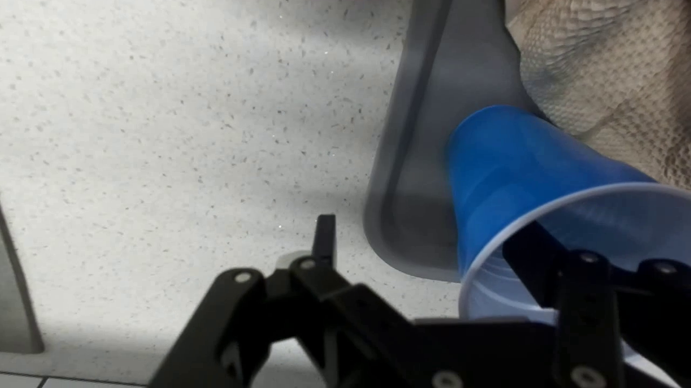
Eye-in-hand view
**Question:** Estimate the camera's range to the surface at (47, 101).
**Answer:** 0.231 meters

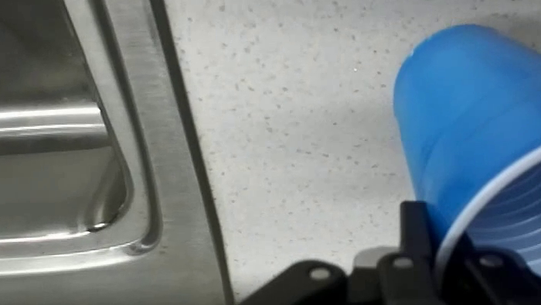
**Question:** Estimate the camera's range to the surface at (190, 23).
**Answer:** 0.303 meters

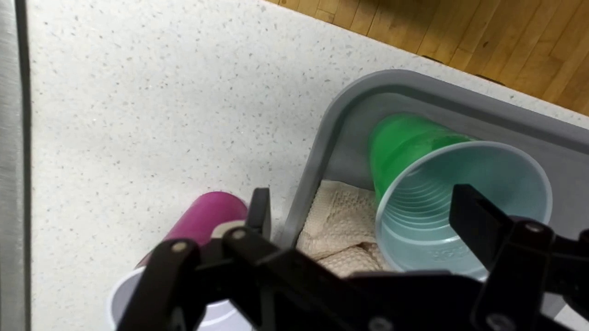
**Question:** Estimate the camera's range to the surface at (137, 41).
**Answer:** 0.263 meters

